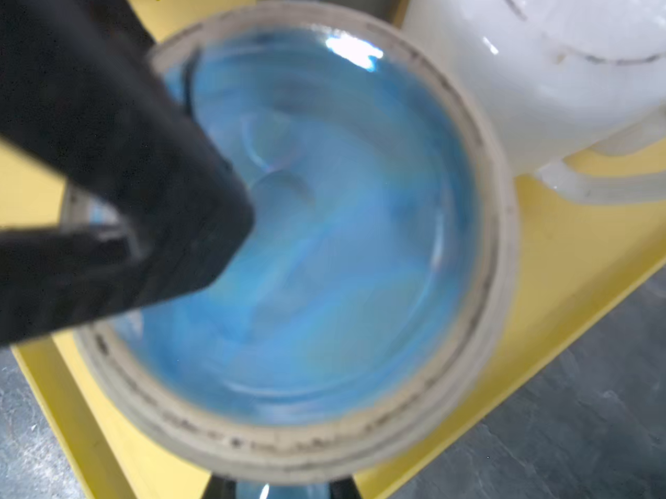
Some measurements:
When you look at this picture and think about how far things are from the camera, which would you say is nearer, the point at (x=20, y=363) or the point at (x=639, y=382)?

point at (x=20, y=363)

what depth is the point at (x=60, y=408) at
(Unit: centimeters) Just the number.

13.4

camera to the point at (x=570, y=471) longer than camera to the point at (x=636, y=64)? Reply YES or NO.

YES

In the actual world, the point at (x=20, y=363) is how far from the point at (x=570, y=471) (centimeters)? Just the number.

25.9

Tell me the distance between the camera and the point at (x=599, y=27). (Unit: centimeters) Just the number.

11.8

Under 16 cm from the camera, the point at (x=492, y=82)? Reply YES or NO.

YES

